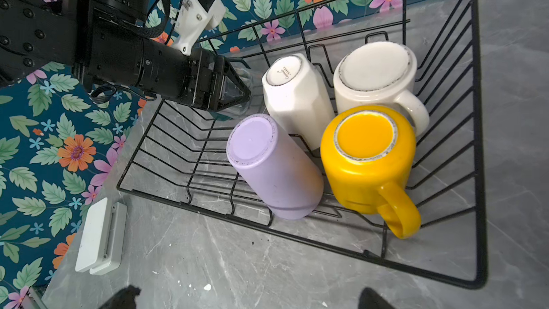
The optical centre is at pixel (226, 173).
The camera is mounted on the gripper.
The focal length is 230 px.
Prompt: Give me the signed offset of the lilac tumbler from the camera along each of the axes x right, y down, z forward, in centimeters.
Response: [3.8, 0.4, 23.0]

